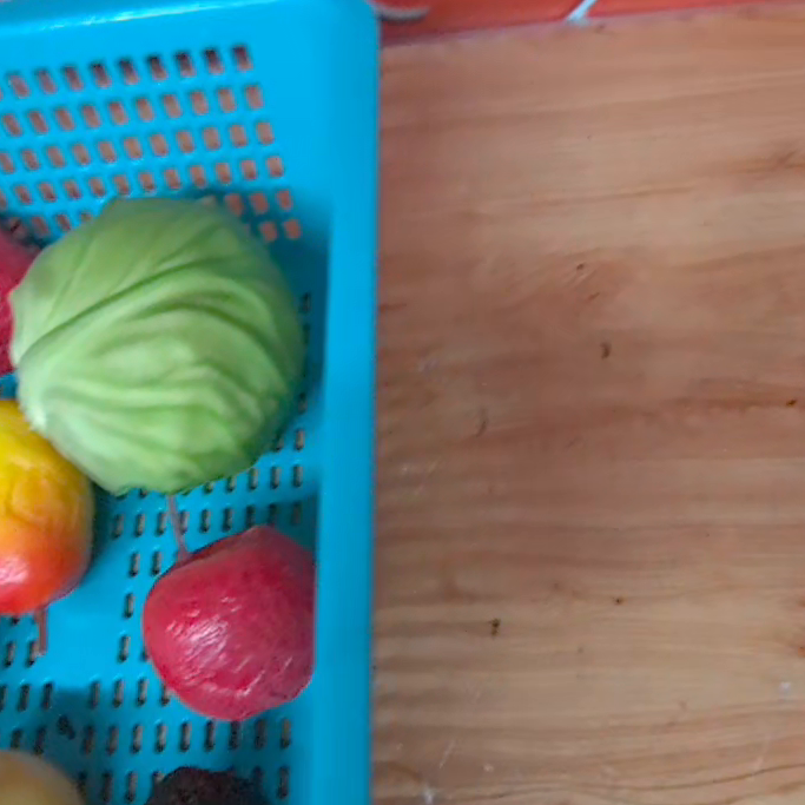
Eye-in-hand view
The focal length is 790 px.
More than 20 centimetres wide: is that true of the cabbage at (160, 340)?
Answer: no
What is the depth value of the cabbage at (160, 340)?
Answer: 24.7 centimetres
